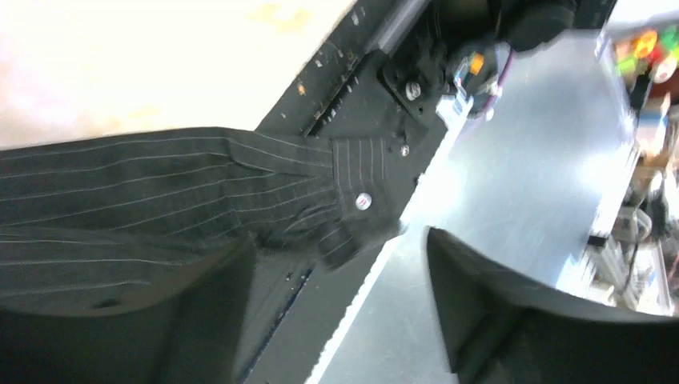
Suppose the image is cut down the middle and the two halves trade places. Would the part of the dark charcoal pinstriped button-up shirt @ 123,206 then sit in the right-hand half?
Yes

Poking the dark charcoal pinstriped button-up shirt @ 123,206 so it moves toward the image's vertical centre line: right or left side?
Left

